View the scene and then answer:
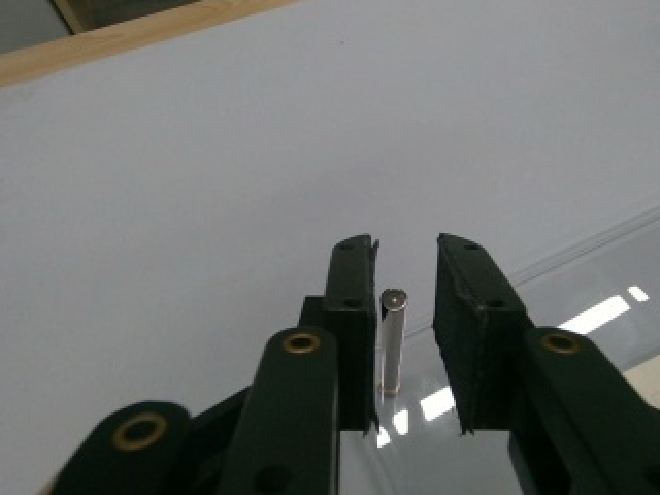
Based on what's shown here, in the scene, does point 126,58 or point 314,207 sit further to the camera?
point 126,58

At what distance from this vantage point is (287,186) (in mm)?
213

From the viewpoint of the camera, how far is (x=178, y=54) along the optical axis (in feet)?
0.92

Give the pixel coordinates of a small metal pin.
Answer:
(392, 341)

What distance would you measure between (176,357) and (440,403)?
9.8 centimetres

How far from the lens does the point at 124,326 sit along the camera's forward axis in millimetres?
181

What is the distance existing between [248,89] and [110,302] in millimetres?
138

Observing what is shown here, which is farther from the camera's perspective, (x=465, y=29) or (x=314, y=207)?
(x=465, y=29)

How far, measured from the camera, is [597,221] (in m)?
0.18

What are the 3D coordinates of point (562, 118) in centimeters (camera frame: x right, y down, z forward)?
(11.9, -6.6, 22.1)

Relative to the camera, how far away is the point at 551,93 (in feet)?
0.76

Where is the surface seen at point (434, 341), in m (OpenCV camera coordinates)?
(0.039, 0.035, 0.163)

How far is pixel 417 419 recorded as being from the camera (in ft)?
0.49

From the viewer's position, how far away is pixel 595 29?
260 mm

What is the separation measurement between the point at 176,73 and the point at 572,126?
0.735ft

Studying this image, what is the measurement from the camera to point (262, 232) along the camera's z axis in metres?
0.20

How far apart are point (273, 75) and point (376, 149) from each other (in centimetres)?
8.6

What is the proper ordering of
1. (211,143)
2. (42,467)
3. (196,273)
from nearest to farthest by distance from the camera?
(42,467), (196,273), (211,143)
